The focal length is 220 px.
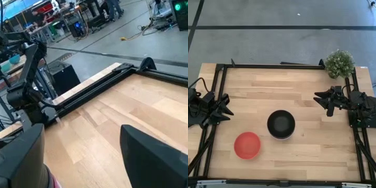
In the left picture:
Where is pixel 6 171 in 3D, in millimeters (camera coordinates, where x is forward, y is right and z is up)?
(57, -24, -22)

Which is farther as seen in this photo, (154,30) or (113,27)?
(113,27)

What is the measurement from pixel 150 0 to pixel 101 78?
18.075ft

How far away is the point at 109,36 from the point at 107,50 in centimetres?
81.2

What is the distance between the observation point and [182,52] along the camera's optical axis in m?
3.039

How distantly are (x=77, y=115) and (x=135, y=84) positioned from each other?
0.209m

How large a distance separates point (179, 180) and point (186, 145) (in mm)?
376

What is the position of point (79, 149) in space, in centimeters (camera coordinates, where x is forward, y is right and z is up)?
(52.7, -3.7, -13.6)

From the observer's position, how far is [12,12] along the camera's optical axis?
4847 millimetres

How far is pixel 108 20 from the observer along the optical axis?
6.118 m

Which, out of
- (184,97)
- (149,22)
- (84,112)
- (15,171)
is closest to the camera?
(15,171)

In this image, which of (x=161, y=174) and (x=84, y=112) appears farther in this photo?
(x=84, y=112)

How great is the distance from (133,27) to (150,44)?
53.49 inches

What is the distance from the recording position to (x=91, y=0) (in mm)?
5487

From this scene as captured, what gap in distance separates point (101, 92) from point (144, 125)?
0.275 metres

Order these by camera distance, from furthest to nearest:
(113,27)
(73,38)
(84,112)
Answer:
(73,38) → (113,27) → (84,112)

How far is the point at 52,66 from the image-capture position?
2.994m

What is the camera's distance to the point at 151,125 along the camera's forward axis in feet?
1.634

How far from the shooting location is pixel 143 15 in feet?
17.838

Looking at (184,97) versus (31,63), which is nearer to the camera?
(184,97)

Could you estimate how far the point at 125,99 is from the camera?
65.0cm

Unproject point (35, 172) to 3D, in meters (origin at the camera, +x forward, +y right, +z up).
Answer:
(0.081, -0.023, -0.031)

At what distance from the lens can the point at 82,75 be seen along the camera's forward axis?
152.57 inches
